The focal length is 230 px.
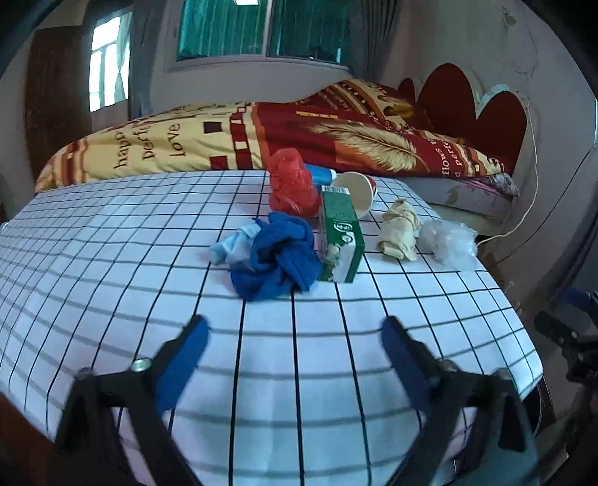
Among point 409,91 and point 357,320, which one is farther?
point 409,91

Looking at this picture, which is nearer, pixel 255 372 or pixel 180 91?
pixel 255 372

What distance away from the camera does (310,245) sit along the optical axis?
213 mm

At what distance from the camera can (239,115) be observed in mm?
579

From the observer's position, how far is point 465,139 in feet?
2.589

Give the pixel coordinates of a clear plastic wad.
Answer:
[447, 243]

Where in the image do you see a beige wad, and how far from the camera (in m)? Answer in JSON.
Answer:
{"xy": [398, 234], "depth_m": 0.257}

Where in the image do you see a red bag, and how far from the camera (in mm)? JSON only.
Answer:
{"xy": [290, 183], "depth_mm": 279}

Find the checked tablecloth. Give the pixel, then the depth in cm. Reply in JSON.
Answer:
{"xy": [112, 262], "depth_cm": 22.8}

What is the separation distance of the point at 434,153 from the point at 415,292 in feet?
1.808

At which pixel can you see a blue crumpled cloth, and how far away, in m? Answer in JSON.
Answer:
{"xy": [277, 254], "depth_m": 0.201}

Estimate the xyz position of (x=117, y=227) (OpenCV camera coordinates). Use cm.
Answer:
(-27.9, -4.4, 28.7)

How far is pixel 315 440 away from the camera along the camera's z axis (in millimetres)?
117

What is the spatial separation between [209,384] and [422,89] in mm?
1935

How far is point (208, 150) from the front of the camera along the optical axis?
1.559 ft

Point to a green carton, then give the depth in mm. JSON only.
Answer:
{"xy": [340, 232], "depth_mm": 218}

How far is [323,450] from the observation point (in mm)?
111

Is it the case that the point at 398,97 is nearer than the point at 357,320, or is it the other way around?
the point at 357,320

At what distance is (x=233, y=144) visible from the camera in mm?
477

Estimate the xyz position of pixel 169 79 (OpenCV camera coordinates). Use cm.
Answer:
(-106.2, -153.1, 132.5)

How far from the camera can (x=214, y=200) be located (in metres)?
0.363

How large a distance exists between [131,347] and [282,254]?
0.163 meters

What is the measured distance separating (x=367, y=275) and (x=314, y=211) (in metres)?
0.103
